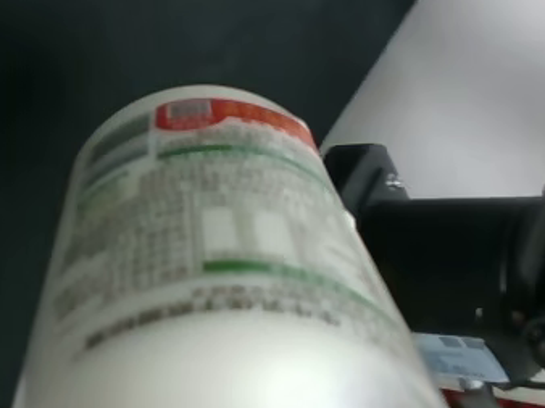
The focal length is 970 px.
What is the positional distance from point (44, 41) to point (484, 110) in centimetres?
33.3

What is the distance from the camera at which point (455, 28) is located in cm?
54.6

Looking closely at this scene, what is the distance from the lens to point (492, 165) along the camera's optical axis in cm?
59.0

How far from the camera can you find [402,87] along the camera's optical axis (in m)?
0.579

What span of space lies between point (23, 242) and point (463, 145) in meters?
0.342

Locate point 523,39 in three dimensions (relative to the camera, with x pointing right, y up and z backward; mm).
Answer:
(132, 87, -538)

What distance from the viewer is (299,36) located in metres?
0.400

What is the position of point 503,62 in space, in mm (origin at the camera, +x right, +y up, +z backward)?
(124, 77, -549)

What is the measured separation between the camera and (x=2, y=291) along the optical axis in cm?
30.8

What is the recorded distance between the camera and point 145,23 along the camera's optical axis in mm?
328

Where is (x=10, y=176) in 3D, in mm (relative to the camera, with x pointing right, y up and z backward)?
(-81, 9, -299)

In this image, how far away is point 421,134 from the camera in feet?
1.942

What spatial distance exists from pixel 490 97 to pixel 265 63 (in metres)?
0.218

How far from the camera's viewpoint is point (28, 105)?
11.68 inches

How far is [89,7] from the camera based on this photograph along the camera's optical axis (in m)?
0.307
